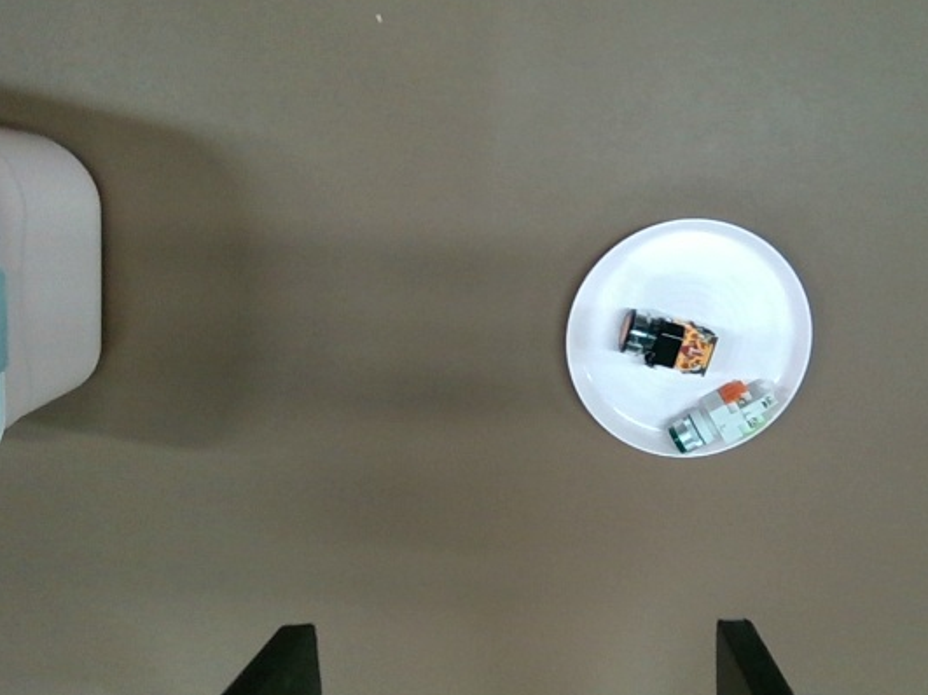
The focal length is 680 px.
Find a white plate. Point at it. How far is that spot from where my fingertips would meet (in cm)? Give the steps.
Where the fingertips would meet: at (517, 634), depth ≈ 16.4 cm
White plate: at (710, 273), depth ≈ 51.0 cm
Forward = object depth - fingertip depth = 51.0 - 16.4 = 34.6 cm
Right of the fingertips ≈ 12.3 cm
Down from the fingertips ≈ -14.7 cm
Total distance = sqrt(forward^2 + right^2 + down^2) = sqrt(34.6^2 + 12.3^2 + (-14.7)^2) = 39.6 cm
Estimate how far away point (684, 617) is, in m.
0.598
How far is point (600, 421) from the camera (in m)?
0.529
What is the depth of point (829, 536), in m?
0.572
